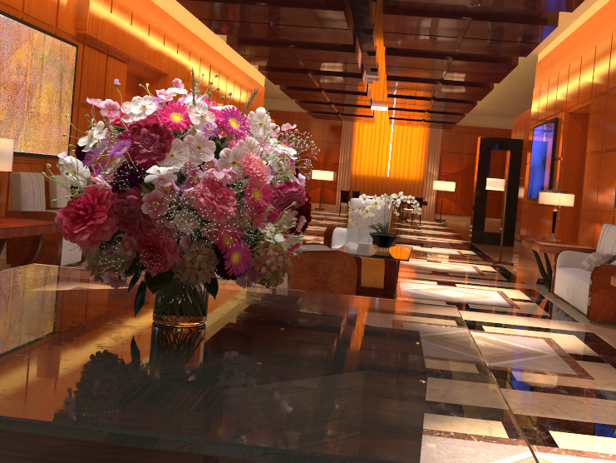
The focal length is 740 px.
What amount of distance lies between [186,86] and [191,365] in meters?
12.8

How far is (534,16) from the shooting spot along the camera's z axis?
8787mm

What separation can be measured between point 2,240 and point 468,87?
33.4 ft

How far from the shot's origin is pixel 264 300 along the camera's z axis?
2.45 meters

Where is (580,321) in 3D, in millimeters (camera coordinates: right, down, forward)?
(2664, 880, 7161)

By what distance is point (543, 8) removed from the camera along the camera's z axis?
316 inches

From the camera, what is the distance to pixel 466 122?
92.6 ft

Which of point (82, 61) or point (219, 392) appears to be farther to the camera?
point (82, 61)

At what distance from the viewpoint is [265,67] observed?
49.3 feet

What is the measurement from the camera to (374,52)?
16657mm

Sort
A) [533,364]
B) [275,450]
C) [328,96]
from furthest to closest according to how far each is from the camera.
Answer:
[328,96] → [533,364] → [275,450]

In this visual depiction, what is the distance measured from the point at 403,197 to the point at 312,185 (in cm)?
2130

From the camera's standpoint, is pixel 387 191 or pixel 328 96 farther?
pixel 387 191

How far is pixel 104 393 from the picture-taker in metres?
1.34

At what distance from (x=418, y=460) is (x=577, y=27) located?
12.1m

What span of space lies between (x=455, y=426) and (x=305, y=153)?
27.9 meters

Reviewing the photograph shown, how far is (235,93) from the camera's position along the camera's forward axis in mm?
18587

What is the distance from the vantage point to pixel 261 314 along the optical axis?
86.7 inches

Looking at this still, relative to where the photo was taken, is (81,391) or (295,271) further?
(295,271)

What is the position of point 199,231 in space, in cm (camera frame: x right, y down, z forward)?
(-26, 0, 182)

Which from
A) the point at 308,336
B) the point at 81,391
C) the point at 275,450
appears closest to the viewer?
the point at 275,450

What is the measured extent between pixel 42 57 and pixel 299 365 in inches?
307

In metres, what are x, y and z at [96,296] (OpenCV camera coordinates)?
(-0.64, 0.19, 2.28)
